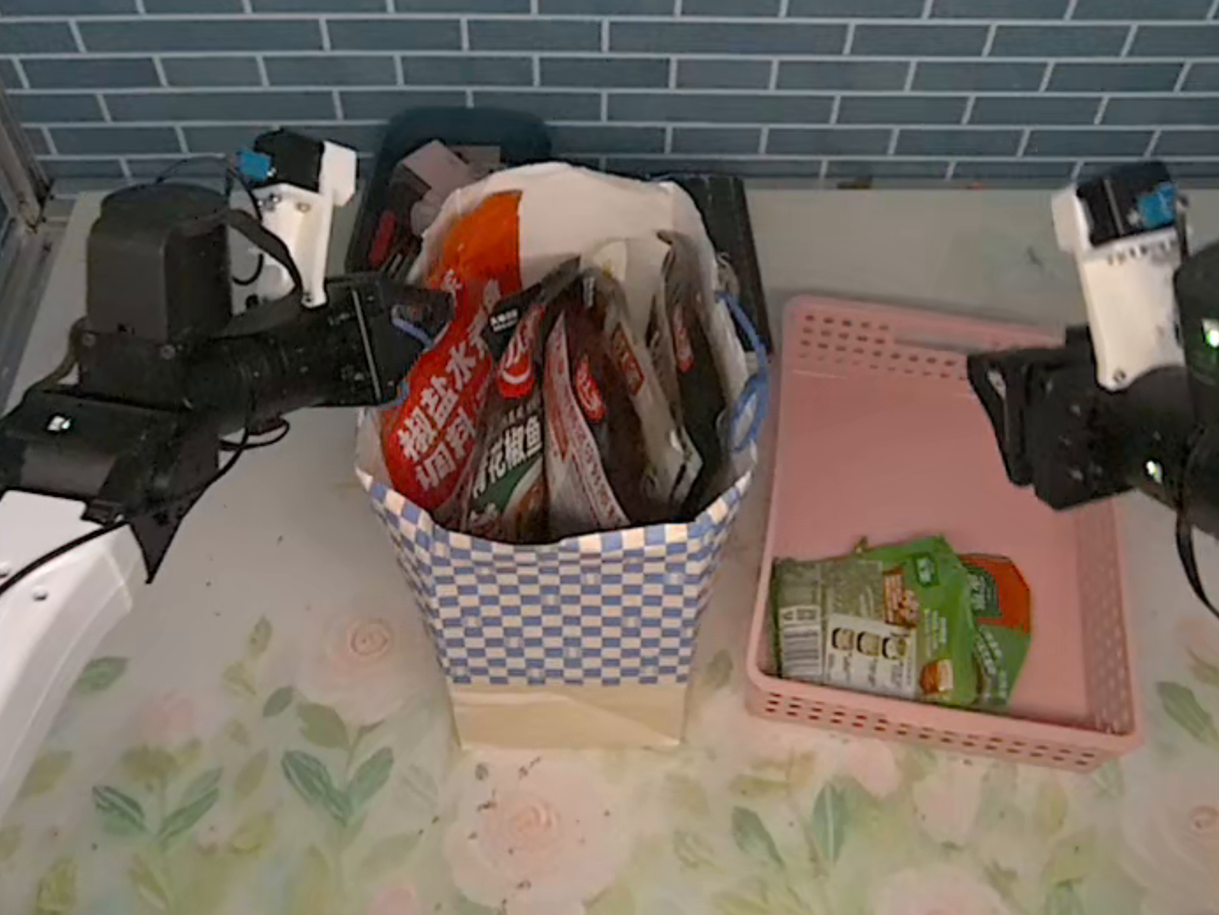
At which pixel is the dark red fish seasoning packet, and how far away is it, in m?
(700, 367), 0.798 m
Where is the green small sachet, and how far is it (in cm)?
(929, 617), 90.7 cm
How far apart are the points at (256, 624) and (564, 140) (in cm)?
51.9
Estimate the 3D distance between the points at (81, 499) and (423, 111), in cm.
74.4
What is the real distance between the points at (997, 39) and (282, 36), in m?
0.634
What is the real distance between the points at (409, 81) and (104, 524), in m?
0.738
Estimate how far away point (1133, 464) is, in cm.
54.4
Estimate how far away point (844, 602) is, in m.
0.934
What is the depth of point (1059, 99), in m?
1.206
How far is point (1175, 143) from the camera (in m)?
1.252
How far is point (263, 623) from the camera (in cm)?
95.3
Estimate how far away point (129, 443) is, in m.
0.541
